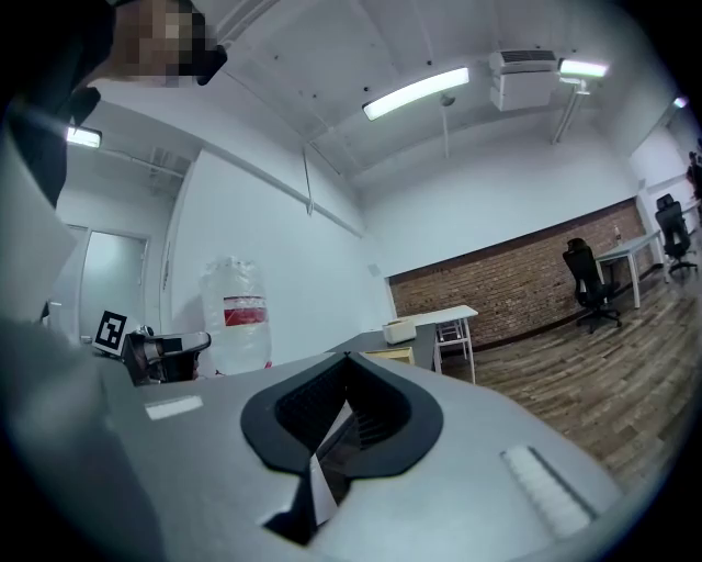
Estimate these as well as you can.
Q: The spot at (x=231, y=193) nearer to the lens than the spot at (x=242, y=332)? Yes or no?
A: No
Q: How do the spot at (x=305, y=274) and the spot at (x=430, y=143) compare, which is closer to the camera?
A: The spot at (x=305, y=274)
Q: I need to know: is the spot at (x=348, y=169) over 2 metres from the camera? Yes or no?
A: Yes
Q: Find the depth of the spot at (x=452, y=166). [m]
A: 2.09 metres
